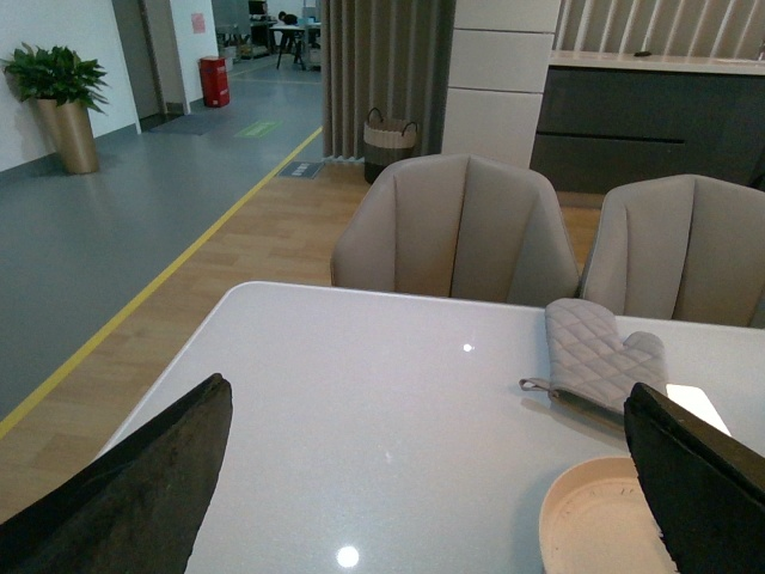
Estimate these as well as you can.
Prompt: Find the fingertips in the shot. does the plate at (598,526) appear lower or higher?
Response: lower

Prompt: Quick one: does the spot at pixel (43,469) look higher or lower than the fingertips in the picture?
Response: lower

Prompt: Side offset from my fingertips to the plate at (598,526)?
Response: right by 0.191 m

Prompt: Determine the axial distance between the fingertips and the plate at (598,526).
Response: 0.193 m

